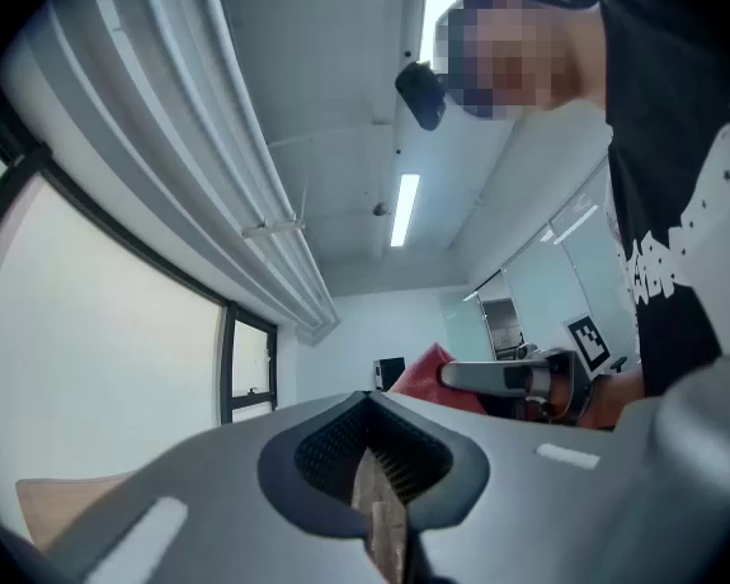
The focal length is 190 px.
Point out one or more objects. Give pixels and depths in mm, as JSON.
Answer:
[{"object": "cloth", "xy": [425, 371], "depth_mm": 172}]

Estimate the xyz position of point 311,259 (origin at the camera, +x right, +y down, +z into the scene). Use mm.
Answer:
(-444, -272, 1558)

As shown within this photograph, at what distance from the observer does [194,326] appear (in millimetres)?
1118

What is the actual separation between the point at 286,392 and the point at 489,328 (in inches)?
135.90

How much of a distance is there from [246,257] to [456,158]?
2503 millimetres

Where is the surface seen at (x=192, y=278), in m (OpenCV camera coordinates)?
(-1.205, -0.101, 1.074)

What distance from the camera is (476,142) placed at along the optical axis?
1.72 metres

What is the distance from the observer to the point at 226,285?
1.25 meters

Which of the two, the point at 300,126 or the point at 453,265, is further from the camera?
the point at 453,265

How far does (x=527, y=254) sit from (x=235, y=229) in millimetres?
3168

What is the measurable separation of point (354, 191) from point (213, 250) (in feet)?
5.93

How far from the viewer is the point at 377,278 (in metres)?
3.51

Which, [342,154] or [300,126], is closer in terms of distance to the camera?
[300,126]

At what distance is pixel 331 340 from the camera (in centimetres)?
301.9

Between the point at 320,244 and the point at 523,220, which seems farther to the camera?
the point at 320,244

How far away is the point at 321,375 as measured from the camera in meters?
2.79

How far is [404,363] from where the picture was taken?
103.24 inches

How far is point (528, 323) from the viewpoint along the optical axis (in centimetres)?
220.4
